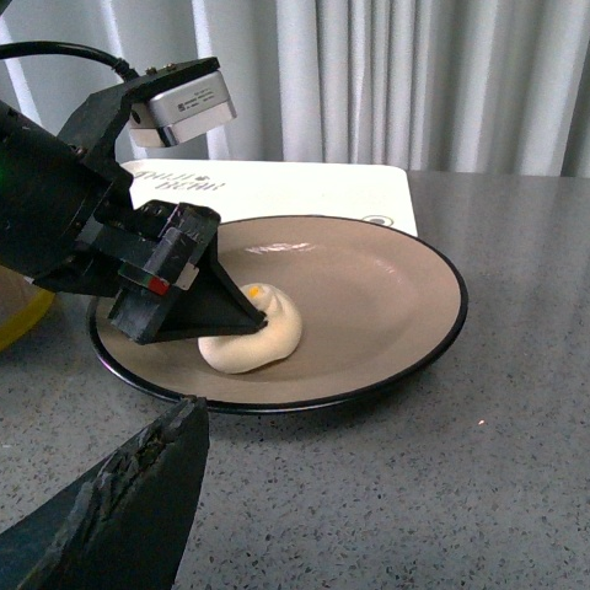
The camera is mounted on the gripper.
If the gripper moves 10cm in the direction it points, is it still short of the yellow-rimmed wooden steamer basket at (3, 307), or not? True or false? True
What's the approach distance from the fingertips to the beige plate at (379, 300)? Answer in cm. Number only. 22.1
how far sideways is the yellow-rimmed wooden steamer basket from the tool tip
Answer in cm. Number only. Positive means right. -24.4
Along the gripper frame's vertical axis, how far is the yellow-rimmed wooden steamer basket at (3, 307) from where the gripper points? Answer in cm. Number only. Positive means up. -9.6
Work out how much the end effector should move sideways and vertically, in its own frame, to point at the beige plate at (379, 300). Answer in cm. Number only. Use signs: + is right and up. (0.7, -10.1)
